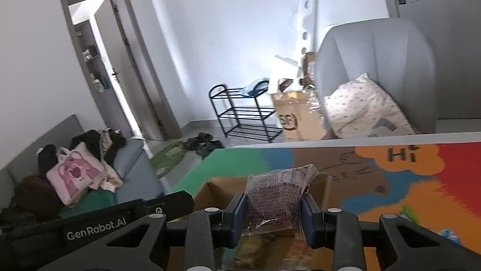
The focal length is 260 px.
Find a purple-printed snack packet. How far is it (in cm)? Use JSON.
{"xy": [275, 199], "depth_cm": 13.0}
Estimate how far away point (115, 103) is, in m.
3.312
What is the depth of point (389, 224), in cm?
8.2
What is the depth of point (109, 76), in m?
3.192
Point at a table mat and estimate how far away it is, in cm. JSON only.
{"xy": [440, 185], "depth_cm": 30.2}
